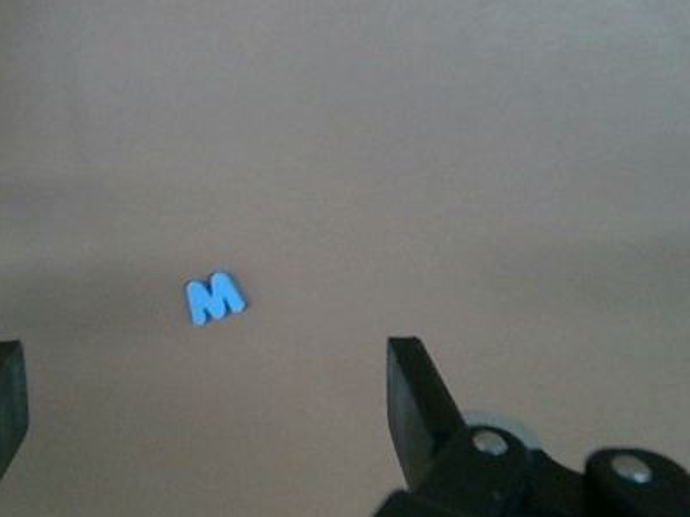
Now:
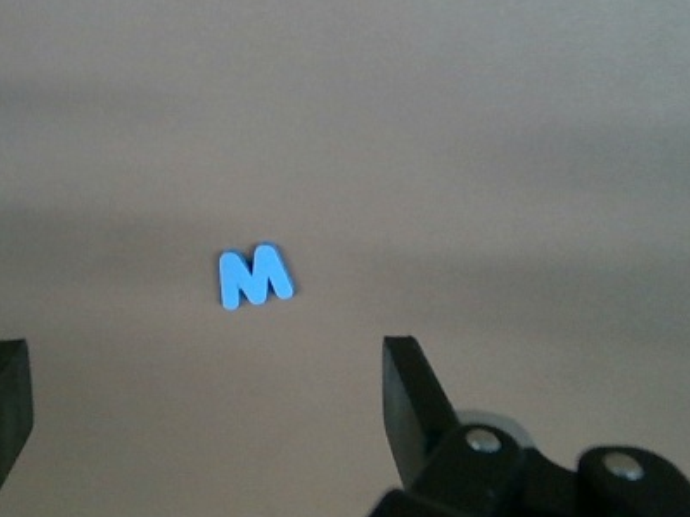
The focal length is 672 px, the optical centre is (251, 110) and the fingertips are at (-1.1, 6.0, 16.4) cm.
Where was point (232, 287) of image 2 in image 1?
[199, 308]
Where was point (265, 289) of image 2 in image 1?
[223, 306]
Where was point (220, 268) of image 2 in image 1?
[188, 295]
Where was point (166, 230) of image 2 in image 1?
[145, 271]
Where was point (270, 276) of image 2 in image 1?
[225, 296]
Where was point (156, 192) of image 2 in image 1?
[134, 243]
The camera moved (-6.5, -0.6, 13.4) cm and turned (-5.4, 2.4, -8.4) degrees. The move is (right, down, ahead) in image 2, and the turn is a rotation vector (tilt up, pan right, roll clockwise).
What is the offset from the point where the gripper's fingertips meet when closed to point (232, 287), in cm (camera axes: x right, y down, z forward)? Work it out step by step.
Same point in image 1: (199, 308)
Lens distortion: small
Without the rotation = (199, 308) rotated by (5.4, -2.4, 8.4) degrees = (149, 230)
Parallax in x = 149 − 232 = -83 px
Pixels from centre = 149 − 251 = -102 px
Depth = (focal length × move right − pixels from centre × move ahead) / parallax = (672 × (-6.5) − (-102) × 13.4) / (-83) = (-4368 − (-1366.8)) / (-83) = -3001.2 / (-83) = 36.2 cm
Right of the camera = (x − centre x) × depth / focal length = (232 − 251) × 36.2 / 672 = -1.0 cm
Down from the camera = (y − centre y) × depth / focal length = (287 − 110) × 36.2 / 672 = 9.5 cm
From the fingertips = (right, down, depth) − fingertips = (-1.0, 9.5, 36.2) − (-1.1, 6.0, 16.4) = (0.1, 3.5, 19.8) cm
Between the fingers? no
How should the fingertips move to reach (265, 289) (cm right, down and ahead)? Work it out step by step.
Same point in image 1: (223, 306)
Lens distortion: small
Without the rotation = (223, 306) rotated by (5.4, -2.4, 8.4) degrees = (172, 232)
Parallax in x = 172 − 265 = -93 px
Pixels from centre = 172 − 251 = -79 px
Depth = (focal length × move right − pixels from centre × move ahead) / parallax = (672 × (-6.5) − (-79) × 13.4) / (-93) = (-4368 − (-1058.6)) / (-93) = -3309.4 / (-93) = 35.6 cm
Right of the camera = (x − centre x) × depth / focal length = (265 − 251) × 35.6 / 672 = 0.7 cm
Down from the camera = (y − centre y) × depth / focal length = (289 − 110) × 35.6 / 672 = 9.5 cm
From the fingertips = (right, down, depth) − fingertips = (0.7, 9.5, 35.6) − (-1.1, 6.0, 16.4) = (1.8, 3.5, 19.2) cm
Between the fingers? no
